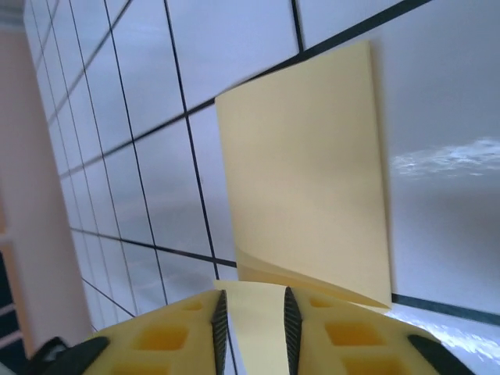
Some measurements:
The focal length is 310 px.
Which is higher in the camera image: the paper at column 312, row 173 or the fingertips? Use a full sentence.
The paper at column 312, row 173 is higher in the camera image.
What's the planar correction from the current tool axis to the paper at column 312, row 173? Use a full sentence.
Before approaching the paper at column 312, row 173, the arm must first move 0.025 meters to the right and 0.019 meters up.
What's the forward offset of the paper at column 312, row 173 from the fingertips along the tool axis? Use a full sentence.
Only counting the approach direction, the paper at column 312, row 173 is forward of the fingertip plane by 0.057 meters.
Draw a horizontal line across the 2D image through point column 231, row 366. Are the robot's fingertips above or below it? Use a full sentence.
In the 2D image, the robot's fingertips are above point column 231, row 366.
